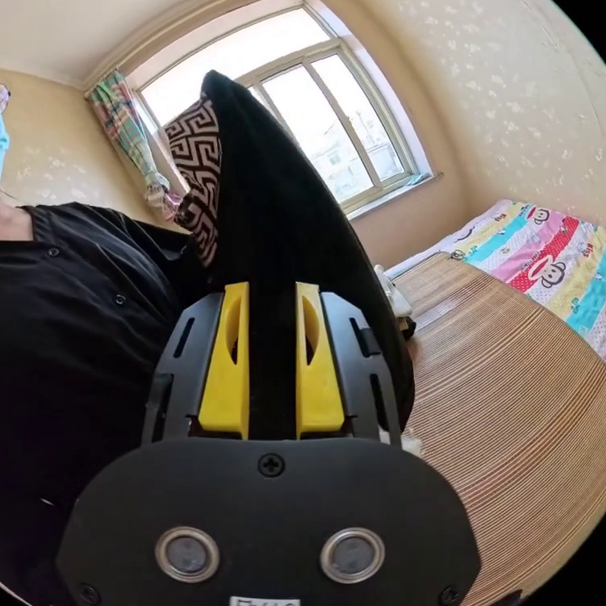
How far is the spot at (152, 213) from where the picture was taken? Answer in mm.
Approximately 1329 millimeters
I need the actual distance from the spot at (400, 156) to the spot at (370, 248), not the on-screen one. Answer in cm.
Approximately 85.1 centimeters
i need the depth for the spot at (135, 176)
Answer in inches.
Approximately 45.7 inches
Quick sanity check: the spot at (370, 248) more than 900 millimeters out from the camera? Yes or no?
Yes
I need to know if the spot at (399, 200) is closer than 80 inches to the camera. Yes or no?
Yes
